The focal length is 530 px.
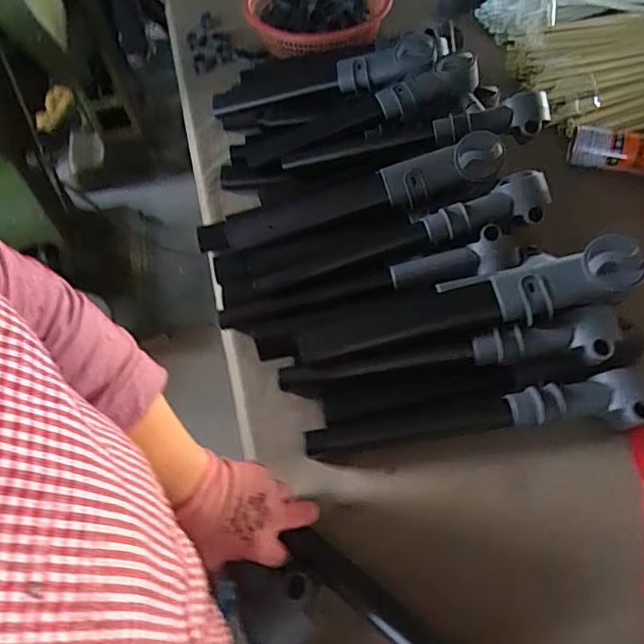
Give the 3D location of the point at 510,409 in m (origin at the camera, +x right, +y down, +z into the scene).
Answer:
(0.209, 0.095, 0.590)

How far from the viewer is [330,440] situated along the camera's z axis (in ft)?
1.95

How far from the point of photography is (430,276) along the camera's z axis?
2.149ft

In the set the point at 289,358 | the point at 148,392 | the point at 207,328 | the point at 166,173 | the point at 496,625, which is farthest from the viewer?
the point at 166,173

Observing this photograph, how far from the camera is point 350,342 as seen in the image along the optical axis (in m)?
0.62

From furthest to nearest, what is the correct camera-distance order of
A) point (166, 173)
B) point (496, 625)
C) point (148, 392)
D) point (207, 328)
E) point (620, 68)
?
point (166, 173), point (207, 328), point (620, 68), point (496, 625), point (148, 392)

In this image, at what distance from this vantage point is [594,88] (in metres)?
0.92

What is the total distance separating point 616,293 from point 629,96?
566 mm

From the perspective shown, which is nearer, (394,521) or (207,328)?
(394,521)

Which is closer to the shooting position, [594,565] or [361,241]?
[594,565]

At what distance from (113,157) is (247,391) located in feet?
5.51

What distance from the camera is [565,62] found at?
942 millimetres

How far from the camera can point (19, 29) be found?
3.488ft

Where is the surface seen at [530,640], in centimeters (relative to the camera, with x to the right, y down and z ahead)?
(19.2, 29.0, 50.6)

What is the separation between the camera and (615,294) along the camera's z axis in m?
0.58

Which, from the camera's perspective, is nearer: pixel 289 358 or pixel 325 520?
pixel 325 520

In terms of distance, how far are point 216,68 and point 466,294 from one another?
0.82 m

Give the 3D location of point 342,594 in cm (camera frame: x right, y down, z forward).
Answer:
(2.0, 25.1, 51.5)

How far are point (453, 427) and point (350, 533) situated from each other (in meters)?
0.16

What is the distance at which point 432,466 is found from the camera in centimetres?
60.2

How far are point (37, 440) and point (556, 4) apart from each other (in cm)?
120.6

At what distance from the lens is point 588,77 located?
3.077 feet

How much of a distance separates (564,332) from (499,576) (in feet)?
0.85
